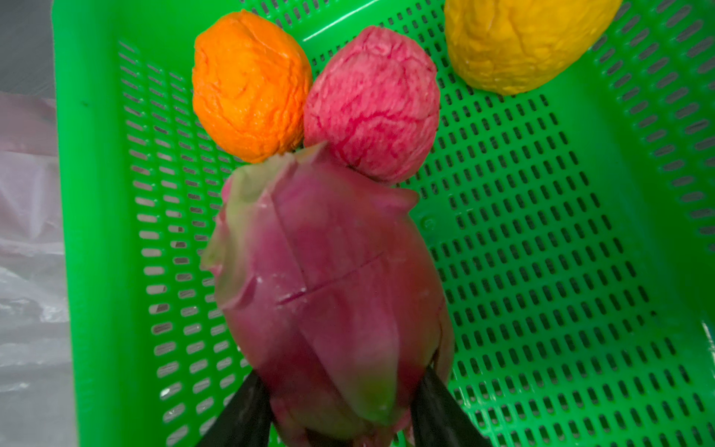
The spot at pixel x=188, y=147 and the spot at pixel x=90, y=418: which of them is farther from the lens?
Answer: The spot at pixel x=188, y=147
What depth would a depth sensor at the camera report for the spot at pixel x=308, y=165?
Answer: 7.6 cm
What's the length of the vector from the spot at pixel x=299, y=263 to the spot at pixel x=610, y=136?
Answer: 17.0 cm
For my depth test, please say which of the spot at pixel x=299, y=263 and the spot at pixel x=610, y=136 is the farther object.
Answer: The spot at pixel x=610, y=136
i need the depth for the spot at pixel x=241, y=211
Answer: 7.1 cm
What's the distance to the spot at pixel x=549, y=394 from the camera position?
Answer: 12.9 cm
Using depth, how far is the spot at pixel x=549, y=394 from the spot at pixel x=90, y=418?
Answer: 19.7 cm
